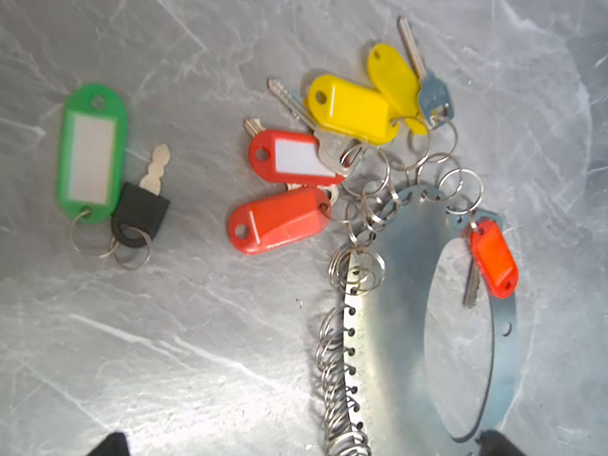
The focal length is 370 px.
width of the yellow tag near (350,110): 0.9 inches
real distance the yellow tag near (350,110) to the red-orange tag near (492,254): 4.5 inches
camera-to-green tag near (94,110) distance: 5.6 inches
